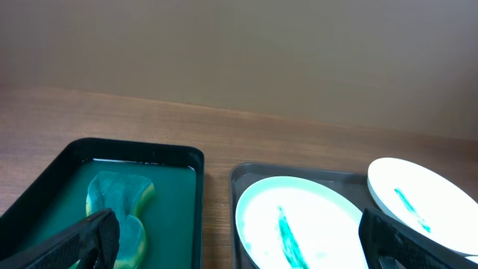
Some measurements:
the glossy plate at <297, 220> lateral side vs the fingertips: right
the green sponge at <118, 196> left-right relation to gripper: left
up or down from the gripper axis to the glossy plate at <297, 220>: down
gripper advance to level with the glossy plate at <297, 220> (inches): 8
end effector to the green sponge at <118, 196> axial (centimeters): 17
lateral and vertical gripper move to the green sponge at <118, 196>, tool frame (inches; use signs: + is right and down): [-6, 5]
